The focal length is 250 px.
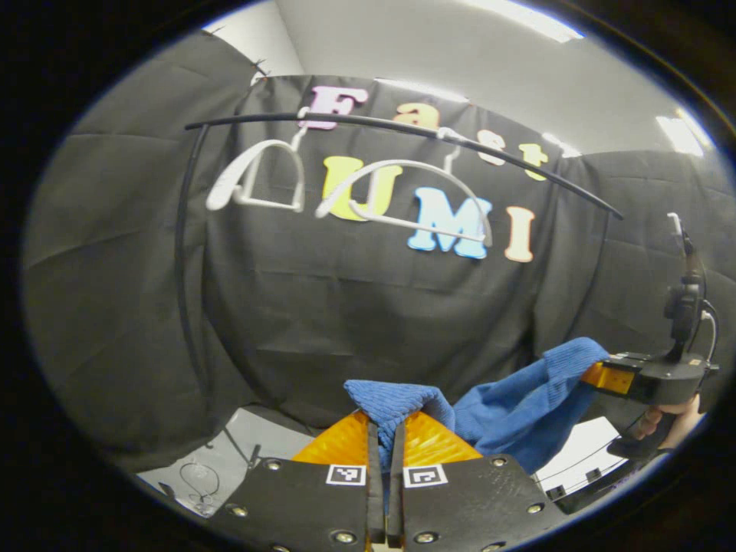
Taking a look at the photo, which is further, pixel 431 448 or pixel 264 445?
pixel 264 445

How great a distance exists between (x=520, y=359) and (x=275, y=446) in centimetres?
146.3

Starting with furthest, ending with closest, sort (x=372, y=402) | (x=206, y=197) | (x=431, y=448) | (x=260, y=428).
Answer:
(x=260, y=428) > (x=206, y=197) > (x=372, y=402) > (x=431, y=448)

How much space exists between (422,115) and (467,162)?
415 millimetres

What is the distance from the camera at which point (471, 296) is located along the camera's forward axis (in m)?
1.028

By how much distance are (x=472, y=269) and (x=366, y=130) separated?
87.1 centimetres

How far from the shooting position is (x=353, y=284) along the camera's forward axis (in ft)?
3.227

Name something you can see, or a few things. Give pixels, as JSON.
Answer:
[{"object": "blue knitted garment", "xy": [523, 402]}]

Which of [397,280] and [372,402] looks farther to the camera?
[397,280]

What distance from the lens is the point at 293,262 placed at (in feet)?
3.126

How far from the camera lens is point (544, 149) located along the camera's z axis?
84.1 cm

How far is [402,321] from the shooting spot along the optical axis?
1.014 m

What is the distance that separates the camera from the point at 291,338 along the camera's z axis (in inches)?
39.41

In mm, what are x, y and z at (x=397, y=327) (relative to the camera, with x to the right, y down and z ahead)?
(124, 251, 1015)

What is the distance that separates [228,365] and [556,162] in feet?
6.809

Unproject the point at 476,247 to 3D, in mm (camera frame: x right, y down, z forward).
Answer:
(488, -149, 1022)

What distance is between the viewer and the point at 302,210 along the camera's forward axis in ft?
3.062

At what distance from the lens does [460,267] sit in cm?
100.6
